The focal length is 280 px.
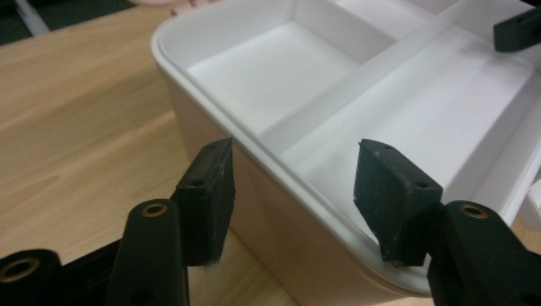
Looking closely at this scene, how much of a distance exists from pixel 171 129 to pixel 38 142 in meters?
0.110

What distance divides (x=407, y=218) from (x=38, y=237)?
0.236 metres

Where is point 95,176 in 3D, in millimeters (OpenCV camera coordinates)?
(-142, 19, 223)

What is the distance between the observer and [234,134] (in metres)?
0.114

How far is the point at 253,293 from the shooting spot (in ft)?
0.611

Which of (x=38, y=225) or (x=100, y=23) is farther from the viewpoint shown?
(x=100, y=23)

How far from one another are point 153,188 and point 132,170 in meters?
0.026

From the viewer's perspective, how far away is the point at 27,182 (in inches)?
8.46

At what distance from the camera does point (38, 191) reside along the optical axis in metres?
0.211

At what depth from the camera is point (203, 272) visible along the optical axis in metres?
0.191

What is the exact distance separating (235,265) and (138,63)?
9.62 inches

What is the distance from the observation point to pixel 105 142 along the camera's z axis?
24.3cm

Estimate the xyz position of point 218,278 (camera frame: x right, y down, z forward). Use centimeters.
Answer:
(-3.6, 8.6, 19.0)

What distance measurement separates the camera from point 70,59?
29.9 cm

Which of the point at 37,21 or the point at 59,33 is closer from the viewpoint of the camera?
the point at 59,33

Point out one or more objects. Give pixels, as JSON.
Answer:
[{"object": "white divided inner tray", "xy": [357, 83]}]

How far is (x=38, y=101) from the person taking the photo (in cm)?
26.2

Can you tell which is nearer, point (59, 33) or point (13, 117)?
point (13, 117)
